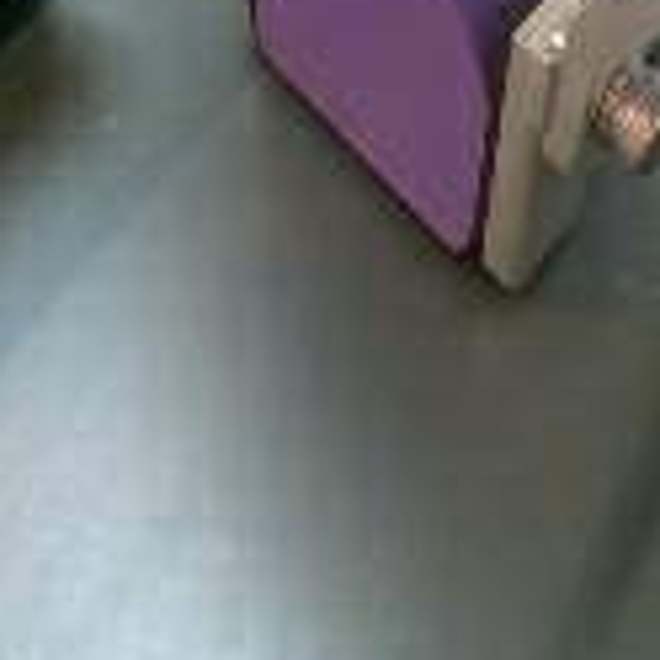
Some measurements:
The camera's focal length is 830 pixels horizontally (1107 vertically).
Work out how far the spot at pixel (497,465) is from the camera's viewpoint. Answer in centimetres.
12.6 centimetres
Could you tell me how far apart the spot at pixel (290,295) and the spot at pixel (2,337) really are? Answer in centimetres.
4.7 centimetres
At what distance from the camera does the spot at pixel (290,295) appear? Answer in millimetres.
139 millimetres
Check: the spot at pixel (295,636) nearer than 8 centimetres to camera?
no
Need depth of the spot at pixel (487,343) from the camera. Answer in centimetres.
13.5 centimetres
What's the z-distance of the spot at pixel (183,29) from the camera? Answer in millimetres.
165 millimetres
